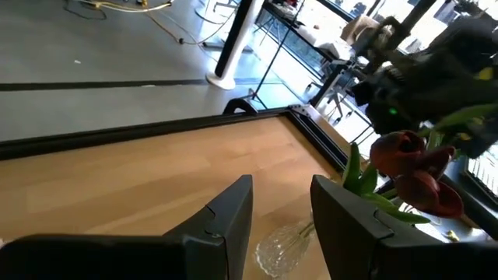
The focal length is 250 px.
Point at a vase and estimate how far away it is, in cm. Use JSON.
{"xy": [282, 248], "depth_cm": 44.9}
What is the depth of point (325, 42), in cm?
196.0
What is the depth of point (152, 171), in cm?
44.1
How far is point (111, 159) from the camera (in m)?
0.422
